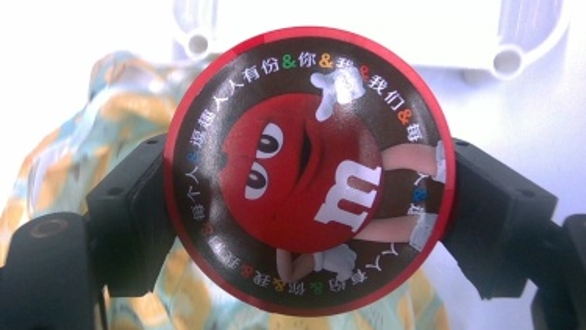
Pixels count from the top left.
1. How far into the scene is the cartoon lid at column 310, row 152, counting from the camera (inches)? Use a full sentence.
In camera coordinates, the cartoon lid at column 310, row 152 has a depth of 3.2 in.
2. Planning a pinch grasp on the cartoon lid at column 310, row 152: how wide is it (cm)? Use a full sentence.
The estimated width of the cartoon lid at column 310, row 152 is 7.0 cm.
